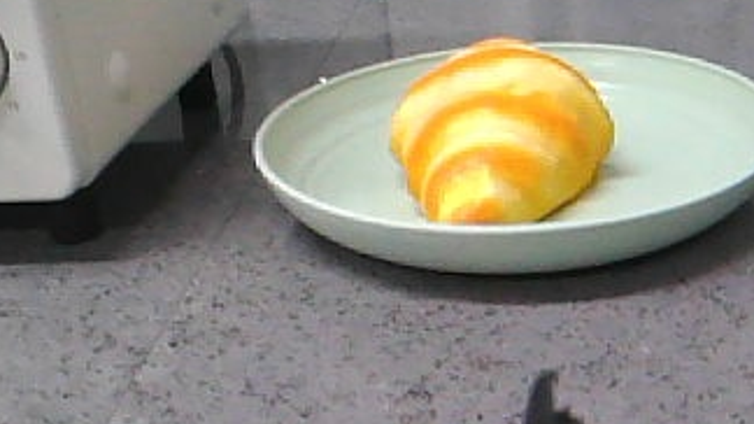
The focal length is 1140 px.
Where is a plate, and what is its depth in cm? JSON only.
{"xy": [701, 131], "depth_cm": 46.1}
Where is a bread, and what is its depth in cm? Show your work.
Position in the image: (499, 133)
Edges: (410, 191), (588, 80)
Size in the image = √((588 − 410)² + (191 − 80)²) = 210 px
Physical size ≈ 7.6 cm
Depth = focal length × physical size / size in the image = 1140 × 7.6 / 210 = 41.3 cm
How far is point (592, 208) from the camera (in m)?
0.408
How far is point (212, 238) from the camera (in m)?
0.416
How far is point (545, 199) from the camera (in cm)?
39.3
